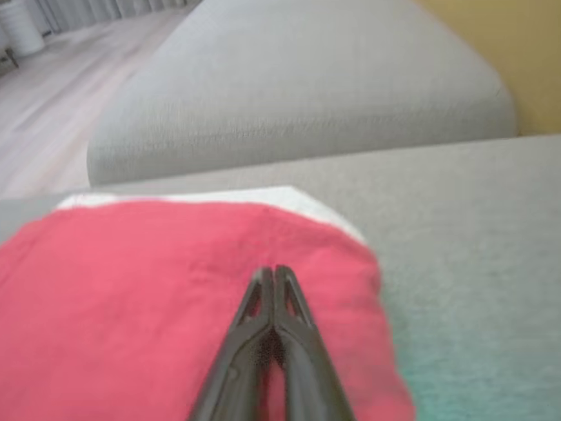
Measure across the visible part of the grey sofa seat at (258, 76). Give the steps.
Actual span ≈ 48.3 cm
Edges: (117, 93), (473, 52)
Span in pixels = sqrt((473 - 117)^2 + (93 - 52)^2) = 358 px
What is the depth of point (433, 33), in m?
0.44
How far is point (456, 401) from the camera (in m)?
0.11
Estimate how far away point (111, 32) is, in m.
2.47
